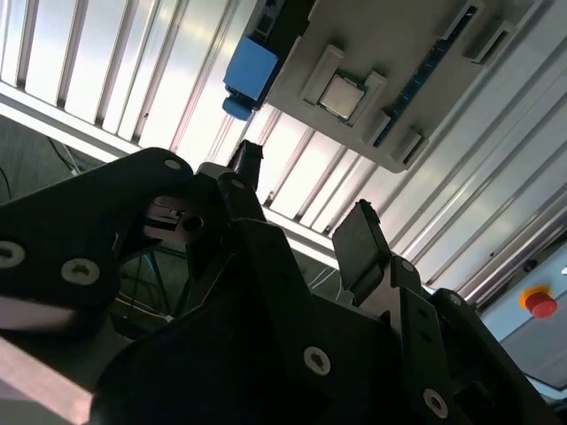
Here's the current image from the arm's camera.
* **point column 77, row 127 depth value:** 370 mm
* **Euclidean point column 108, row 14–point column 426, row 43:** 290 mm
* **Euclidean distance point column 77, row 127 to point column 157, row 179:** 340 mm
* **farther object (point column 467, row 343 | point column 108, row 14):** point column 108, row 14
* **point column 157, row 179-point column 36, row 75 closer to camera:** point column 157, row 179
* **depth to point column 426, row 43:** 313 mm
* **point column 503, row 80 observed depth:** 334 mm
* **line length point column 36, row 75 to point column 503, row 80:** 457 mm
